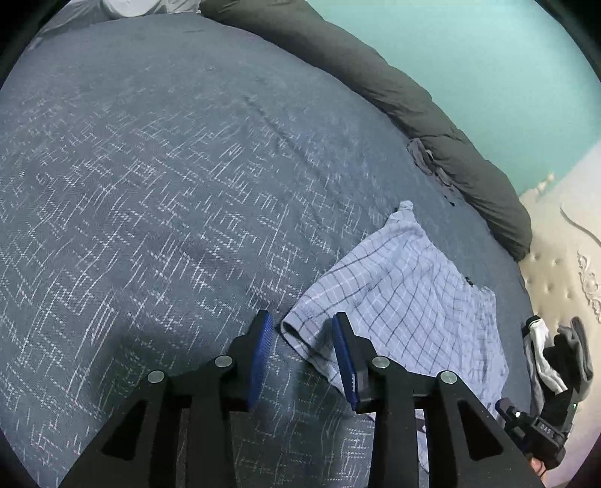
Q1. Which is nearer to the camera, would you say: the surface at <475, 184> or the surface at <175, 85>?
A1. the surface at <175, 85>

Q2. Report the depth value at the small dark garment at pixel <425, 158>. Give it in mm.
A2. 553 mm.

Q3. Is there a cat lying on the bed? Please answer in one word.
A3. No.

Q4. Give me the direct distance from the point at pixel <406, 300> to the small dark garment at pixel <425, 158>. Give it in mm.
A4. Somewhere around 553 mm.

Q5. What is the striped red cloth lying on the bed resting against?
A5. The cloth is checked and pale blue-grey, not striped red.

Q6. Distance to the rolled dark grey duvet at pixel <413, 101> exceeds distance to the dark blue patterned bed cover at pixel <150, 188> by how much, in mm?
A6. Close to 471 mm.

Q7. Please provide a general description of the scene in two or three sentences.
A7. A gripper with two pairs of dark jaws is positioned over a bed with a patterned cover, on which a checked cloth item lies crumpled. A long, dark grey roll of bedding runs along the far side, in front of a pale green wall. A cream, tufted panel and another gripper holding or touching some dark and white fabric are visible at the right.

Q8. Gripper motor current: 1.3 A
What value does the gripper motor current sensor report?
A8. The gripper motor current sensor reports 1.3 A.

